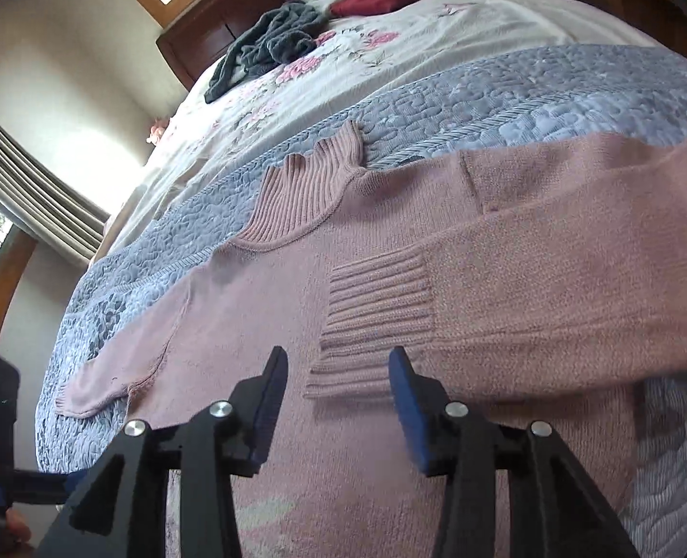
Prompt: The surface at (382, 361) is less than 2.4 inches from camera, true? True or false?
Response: False.

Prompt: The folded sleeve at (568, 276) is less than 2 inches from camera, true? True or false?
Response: False.

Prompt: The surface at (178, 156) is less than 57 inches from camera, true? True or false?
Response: True.

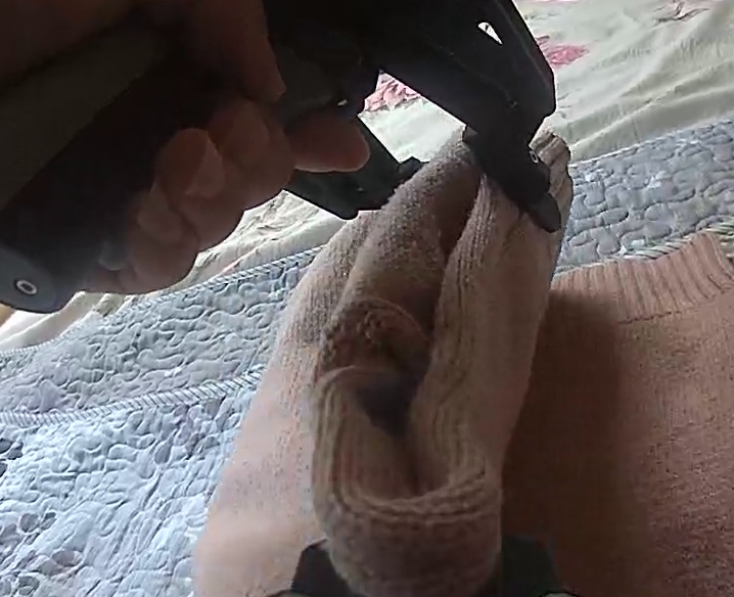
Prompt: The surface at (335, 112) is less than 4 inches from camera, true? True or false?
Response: False.

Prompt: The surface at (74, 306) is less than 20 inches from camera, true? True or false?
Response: False.

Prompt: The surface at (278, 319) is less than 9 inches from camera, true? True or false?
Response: False.

